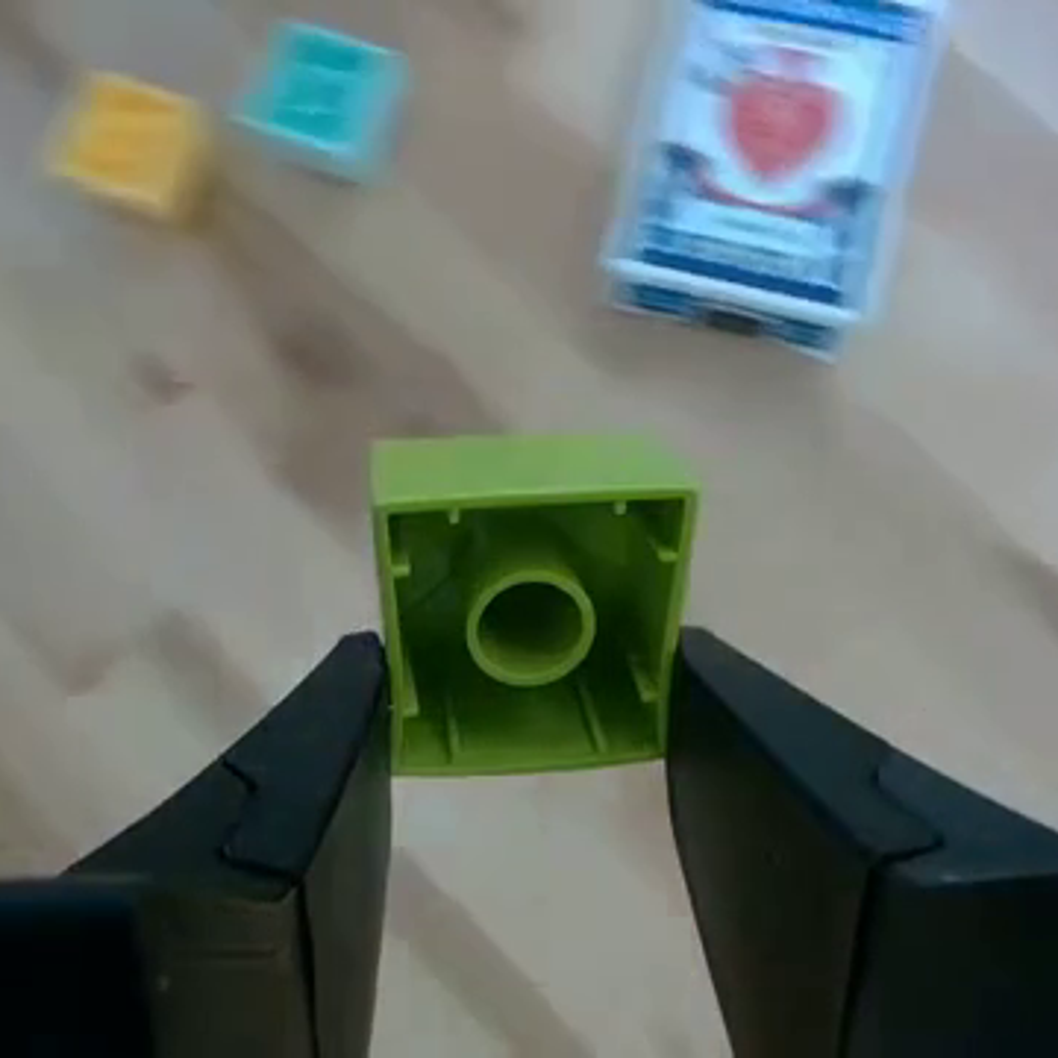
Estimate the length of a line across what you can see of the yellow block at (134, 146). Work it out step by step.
True size ≈ 3.3 cm
Opposite edges: (114, 199), (157, 89)
Size in pixels = √((157 − 114)² + (199 − 89)²) = 118 px
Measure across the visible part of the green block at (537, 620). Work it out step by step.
True size ≈ 3.6 cm
Opposite edges: (533, 439), (541, 769)
Size in pixels = √((541 − 533)² + (769 − 439)²) = 330 px
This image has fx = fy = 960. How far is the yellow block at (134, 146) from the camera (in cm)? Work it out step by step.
Distance = focal length × true size ÷ size in pixels = 960 × 3.3 ÷ 118 = 26.8 cm
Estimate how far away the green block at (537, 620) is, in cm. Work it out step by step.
Distance = focal length × true size ÷ size in pixels = 960 × 3.6 ÷ 330 = 10.5 cm
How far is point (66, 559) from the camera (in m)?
0.285
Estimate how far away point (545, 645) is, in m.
0.105
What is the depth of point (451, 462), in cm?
10.2
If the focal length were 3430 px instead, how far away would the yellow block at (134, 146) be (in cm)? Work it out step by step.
Distance = focal length × true size ÷ size in pixels = 3430 × 3.3 ÷ 118 = 95.9 cm
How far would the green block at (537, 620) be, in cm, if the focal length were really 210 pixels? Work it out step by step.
Distance = focal length × true size ÷ size in pixels = 210 × 3.6 ÷ 330 = 2.3 cm
